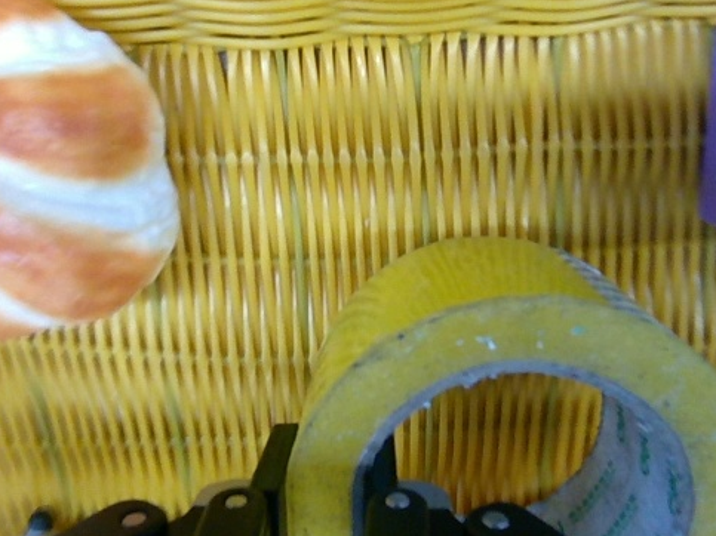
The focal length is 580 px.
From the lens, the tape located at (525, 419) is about twenty-one centimetres away.
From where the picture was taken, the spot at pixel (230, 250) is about nineteen centimetres away.
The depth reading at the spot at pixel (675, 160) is eighteen centimetres.
